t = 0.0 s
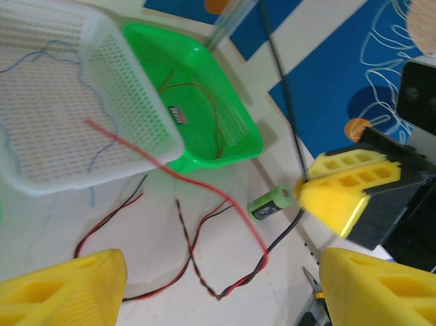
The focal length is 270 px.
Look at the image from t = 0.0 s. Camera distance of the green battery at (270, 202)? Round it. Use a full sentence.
Looking through the camera, the green battery at (270, 202) is about 0.59 metres away.
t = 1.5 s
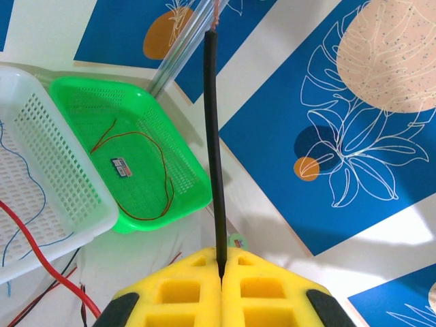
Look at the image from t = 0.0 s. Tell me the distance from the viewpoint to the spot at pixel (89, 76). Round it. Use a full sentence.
The spot at pixel (89, 76) sits 0.55 metres from the camera.
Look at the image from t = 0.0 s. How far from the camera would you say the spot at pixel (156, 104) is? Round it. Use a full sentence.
The distance from the camera to the spot at pixel (156, 104) is 0.49 metres.
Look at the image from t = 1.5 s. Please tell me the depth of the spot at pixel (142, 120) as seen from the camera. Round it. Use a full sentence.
The spot at pixel (142, 120) has a depth from the camera of 0.73 metres.
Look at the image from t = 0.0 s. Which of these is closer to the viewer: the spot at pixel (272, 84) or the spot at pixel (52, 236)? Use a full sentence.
Between the spot at pixel (52, 236) and the spot at pixel (272, 84), the nearer to the camera turns out to be the spot at pixel (52, 236).
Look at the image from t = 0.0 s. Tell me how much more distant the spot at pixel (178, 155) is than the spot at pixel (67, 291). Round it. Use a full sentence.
The offset in depth of the spot at pixel (178, 155) relative to the spot at pixel (67, 291) is 0.39 metres.
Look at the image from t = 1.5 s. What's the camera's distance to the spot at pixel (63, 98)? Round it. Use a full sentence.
The spot at pixel (63, 98) sits 0.56 metres from the camera.
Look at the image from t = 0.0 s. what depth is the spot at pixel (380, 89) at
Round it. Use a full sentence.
Seen from the camera, the spot at pixel (380, 89) lies at a depth of 0.60 metres.
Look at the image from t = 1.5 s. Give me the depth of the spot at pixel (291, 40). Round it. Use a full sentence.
The z-distance from the camera to the spot at pixel (291, 40) is 0.61 metres.
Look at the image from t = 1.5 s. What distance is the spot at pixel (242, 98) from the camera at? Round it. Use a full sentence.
From the lens, the spot at pixel (242, 98) is about 0.70 metres away.
